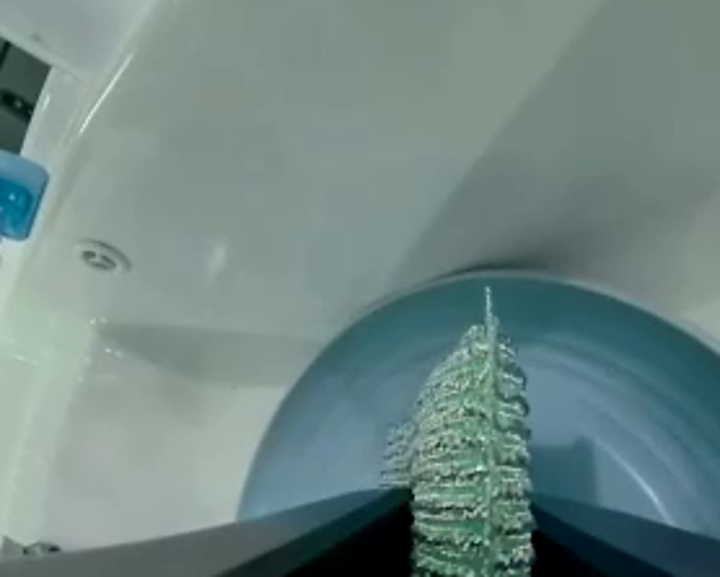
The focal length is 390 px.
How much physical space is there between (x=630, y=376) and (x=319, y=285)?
11.9cm

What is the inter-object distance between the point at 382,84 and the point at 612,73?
4.9cm

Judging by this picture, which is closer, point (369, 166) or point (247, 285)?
point (369, 166)

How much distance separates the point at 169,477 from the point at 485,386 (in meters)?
0.248

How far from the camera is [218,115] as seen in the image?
0.095 metres

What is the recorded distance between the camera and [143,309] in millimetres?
211

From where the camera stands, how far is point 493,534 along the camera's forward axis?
6.9cm

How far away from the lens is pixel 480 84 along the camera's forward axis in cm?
7.4

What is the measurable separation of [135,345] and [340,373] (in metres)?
0.150

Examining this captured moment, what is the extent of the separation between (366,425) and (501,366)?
4.25 inches

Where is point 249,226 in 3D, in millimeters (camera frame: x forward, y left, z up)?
(135, 38, 21)

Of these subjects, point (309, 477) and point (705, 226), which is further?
point (309, 477)

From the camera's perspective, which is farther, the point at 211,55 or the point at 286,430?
the point at 286,430

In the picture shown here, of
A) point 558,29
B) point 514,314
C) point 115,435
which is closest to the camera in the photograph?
point 558,29

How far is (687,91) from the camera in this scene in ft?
0.192

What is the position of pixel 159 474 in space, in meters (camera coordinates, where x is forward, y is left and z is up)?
(0.242, 0.138, -0.121)

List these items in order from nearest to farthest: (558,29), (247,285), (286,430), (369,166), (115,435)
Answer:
(558,29) → (369,166) → (247,285) → (286,430) → (115,435)

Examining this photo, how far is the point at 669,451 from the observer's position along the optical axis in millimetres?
84

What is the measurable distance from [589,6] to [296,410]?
19.3 centimetres

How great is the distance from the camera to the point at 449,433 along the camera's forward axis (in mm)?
85

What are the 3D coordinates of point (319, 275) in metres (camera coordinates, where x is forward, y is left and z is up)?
(0.154, 0.016, 0.005)

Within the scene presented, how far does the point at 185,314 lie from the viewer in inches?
8.23

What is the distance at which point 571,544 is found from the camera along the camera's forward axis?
6.1 cm
